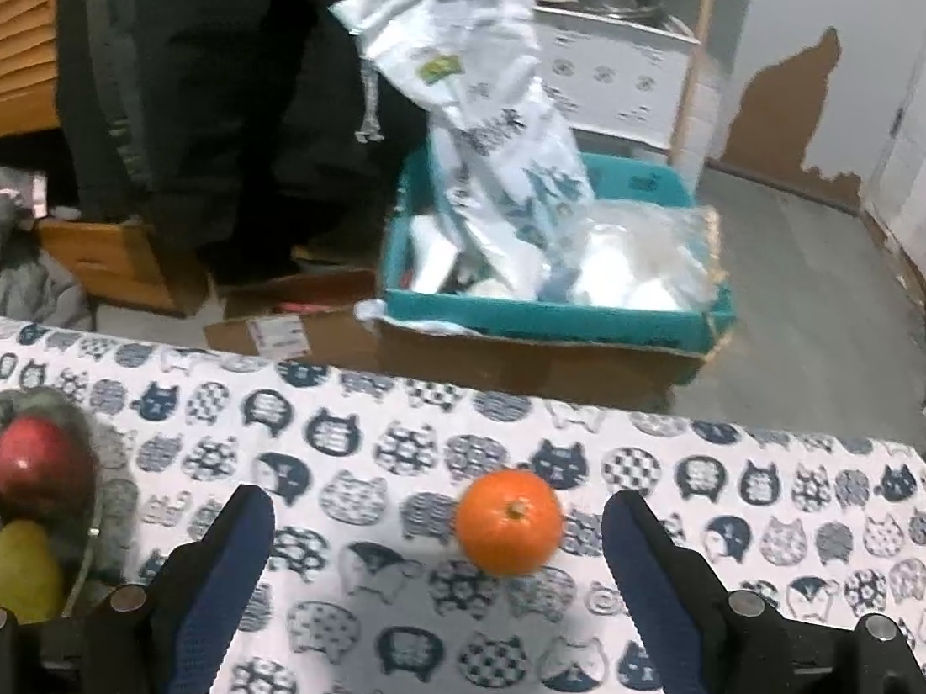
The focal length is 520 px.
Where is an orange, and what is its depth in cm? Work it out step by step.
Location: (506, 522)
Edges: (454, 522), (562, 522)
Size in pixels = 562 - 454 = 108 px
Real size ≈ 6.0 cm
Depth = focal length · real size / size in pixels = 520 · 6.0 / 108 = 28.9 cm
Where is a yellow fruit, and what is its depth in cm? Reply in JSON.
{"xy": [20, 572], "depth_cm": 22.1}
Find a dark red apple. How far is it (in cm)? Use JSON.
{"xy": [44, 469], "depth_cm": 27.1}
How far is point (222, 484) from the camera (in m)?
0.303
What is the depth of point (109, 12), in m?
0.382
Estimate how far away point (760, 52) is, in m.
1.054
